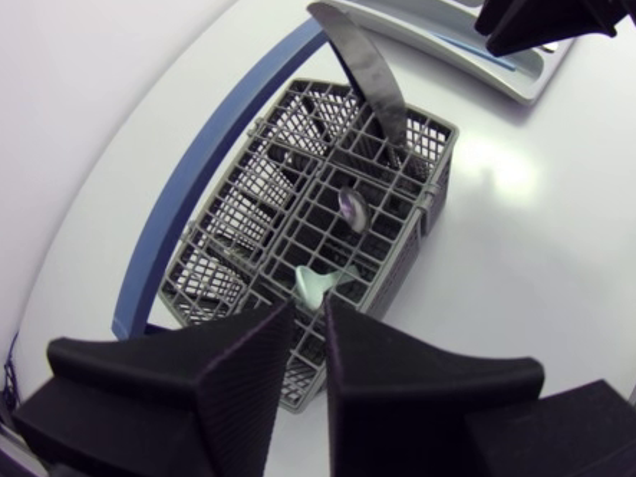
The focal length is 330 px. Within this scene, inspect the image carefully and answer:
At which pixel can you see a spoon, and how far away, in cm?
[352,206], 17.6 cm

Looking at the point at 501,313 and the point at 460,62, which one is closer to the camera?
the point at 501,313

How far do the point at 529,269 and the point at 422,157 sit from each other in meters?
0.168

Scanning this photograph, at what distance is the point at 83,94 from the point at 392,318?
24.89 inches

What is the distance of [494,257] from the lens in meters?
0.277

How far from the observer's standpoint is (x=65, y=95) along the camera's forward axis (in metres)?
0.419

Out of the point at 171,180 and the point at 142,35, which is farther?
the point at 142,35

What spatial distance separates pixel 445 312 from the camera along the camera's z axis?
0.279 metres

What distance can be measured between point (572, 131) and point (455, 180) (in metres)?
0.167

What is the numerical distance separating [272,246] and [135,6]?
0.574 m

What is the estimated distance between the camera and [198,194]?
12.7 centimetres

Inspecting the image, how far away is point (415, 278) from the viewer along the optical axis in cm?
29.7

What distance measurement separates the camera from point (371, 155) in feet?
0.728

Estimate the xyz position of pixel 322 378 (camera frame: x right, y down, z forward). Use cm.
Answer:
(0.2, 8.5, 18.4)

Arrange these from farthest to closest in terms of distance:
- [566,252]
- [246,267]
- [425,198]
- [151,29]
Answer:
[151,29], [566,252], [246,267], [425,198]

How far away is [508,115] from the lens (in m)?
0.307

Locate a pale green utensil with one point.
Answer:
(319, 285)

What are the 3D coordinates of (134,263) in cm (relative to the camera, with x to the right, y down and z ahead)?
(-8.0, 1.2, 12.6)

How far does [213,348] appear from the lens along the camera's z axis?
0.188 ft
